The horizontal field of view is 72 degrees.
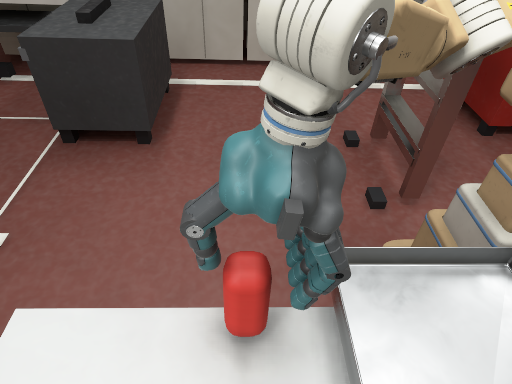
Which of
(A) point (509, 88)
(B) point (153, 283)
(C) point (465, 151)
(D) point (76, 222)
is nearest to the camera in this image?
(A) point (509, 88)

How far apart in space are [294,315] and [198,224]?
253 millimetres

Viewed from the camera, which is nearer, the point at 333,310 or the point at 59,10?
the point at 333,310

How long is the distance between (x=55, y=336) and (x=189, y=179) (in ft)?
5.307

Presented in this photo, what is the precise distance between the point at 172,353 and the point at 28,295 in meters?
1.320

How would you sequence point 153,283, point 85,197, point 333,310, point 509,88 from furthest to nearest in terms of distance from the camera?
point 85,197 → point 153,283 → point 509,88 → point 333,310

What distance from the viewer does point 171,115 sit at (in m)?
2.628

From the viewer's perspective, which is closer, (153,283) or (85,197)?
(153,283)

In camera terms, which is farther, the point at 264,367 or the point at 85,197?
the point at 85,197

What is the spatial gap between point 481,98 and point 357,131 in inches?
36.55

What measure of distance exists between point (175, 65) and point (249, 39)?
731 millimetres

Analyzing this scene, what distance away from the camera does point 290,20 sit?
0.228m

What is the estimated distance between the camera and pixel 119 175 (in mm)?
2084

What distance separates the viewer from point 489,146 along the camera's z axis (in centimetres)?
246.3

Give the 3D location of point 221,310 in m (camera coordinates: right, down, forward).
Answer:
(-0.051, 0.176, 0.527)

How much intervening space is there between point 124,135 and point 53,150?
0.439 meters

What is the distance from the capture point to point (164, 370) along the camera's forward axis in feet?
1.511

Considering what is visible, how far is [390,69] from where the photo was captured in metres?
0.326

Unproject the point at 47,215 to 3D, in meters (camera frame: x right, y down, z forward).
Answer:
(-1.073, 0.121, 1.823)

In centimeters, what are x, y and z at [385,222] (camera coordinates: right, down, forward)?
(68.4, 16.1, 187.1)

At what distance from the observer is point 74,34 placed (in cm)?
189.0

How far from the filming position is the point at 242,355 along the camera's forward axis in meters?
0.479

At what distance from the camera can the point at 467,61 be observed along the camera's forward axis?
0.443 m
